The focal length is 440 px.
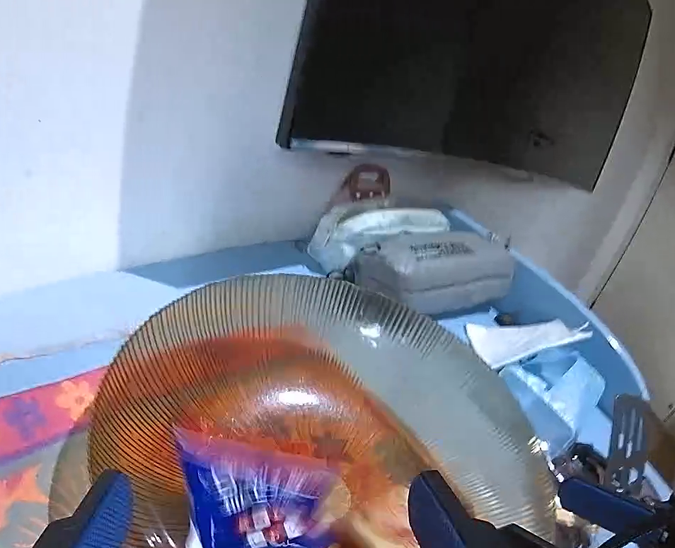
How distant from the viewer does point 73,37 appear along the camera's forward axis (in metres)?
0.248

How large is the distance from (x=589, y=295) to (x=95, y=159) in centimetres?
211.4

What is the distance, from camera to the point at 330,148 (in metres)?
0.351

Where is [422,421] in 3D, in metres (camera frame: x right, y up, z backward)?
(0.066, -0.107, -0.311)

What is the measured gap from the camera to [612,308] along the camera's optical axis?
1821 millimetres

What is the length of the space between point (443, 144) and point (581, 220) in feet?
3.629

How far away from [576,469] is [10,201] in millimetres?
516

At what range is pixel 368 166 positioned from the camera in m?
0.536

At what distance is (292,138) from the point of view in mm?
322

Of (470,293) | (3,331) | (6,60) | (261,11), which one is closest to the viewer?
(6,60)

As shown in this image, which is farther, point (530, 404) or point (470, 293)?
point (470, 293)

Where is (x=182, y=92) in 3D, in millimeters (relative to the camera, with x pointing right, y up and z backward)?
(-123, 162, -337)

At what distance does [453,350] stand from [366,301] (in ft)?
0.240

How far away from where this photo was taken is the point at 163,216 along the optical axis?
396 mm

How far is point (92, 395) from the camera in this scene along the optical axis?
0.247 metres

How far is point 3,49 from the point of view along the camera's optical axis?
8.42 inches

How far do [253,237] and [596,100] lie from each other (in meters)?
0.670

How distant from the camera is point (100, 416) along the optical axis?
17.5cm

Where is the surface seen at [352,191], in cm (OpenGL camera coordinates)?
(1.9, 10.0, -52.8)

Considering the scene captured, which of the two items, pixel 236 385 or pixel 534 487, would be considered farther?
pixel 236 385

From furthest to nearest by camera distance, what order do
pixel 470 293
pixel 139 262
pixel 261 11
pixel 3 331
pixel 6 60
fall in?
pixel 470 293 → pixel 139 262 → pixel 261 11 → pixel 3 331 → pixel 6 60

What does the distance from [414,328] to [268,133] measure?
9.43 inches

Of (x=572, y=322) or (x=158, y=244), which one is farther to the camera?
(x=572, y=322)
